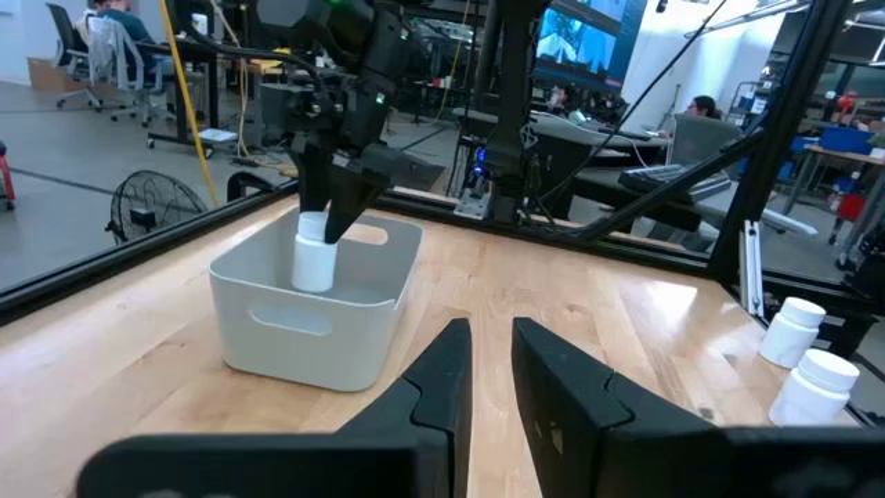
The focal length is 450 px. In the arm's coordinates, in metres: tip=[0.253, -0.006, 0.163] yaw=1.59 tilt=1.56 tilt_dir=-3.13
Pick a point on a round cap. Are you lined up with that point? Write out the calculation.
Round cap: pixel (827, 371)
Where the gripper would land if lowered straight down: below the picture
Error right in the picture ≈ 0.323 m
Error up in the picture ≈ 0.207 m
Picture right, in the arm's axes = (cos(yaw), sin(yaw)) = (cos(1.59), sin(1.59)) = (-0.019, 1.000)
Picture up, in the arm's axes = (-sin(yaw), cos(yaw)) = (-1.000, -0.019)
Move = error right × picture right + error up × picture up = 0.323 × (-0.019, 1.000) + 0.207 × (-1.000, -0.019) = (-0.213, 0.319) m
New position = tip + move = (0.253, -0.006) + (-0.213, 0.319) = (0.040, 0.313) m
Distance to move = √((-0.213)² + 0.319²) = 0.384 m
Lined up (within 0.02 m)? 0.384 ≥ 0.02, so no
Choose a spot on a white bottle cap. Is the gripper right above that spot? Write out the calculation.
White bottle cap: pixel (311, 220)
Where the gripper would land if lowered straight down: below the picture
Error right in the picture ≈ -0.123 m
Error up in the picture ≈ 0.308 m
Picture right, in the arm's axes = (cos(yaw), sin(yaw)) = (cos(1.59), sin(1.59)) = (-0.019, 1.000)
Picture up, in the arm's axes = (-sin(yaw), cos(yaw)) = (-1.000, -0.019)
Move = error right × picture right + error up × picture up = -0.123 × (-0.019, 1.000) + 0.308 × (-1.000, -0.019) = (-0.306, -0.129) m
New position = tip + move = (0.253, -0.006) + (-0.306, -0.129) = (-0.053, -0.135) m
Distance to move = √((-0.306)² + (-0.129)²) = 0.332 m
Lined up (within 0.02 m)? 0.332 ≥ 0.02, so no
